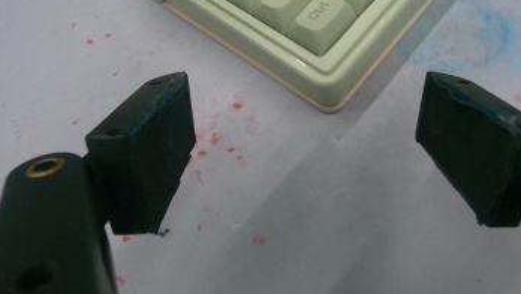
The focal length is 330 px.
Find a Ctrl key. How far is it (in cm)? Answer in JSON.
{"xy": [325, 18], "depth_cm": 11.9}
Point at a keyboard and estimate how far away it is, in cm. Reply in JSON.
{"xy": [309, 0], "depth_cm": 13.0}
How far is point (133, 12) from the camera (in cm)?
19.2
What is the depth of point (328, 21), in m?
0.118
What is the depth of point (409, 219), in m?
0.110
